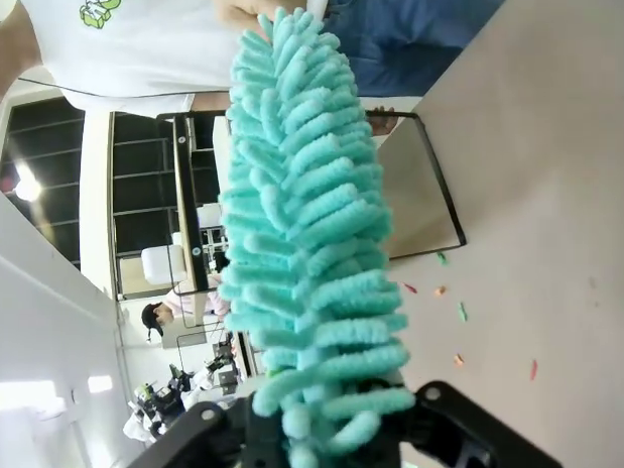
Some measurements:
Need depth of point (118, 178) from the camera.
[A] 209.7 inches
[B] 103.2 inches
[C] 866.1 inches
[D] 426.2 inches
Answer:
A
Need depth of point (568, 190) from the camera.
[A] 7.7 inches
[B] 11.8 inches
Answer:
B
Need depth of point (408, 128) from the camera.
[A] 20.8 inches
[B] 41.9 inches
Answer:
A
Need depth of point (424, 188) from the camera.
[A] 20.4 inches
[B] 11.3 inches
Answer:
A
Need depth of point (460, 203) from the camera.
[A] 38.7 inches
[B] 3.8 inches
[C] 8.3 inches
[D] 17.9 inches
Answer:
D
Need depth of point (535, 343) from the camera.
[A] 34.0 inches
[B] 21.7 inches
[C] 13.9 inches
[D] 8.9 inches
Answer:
C
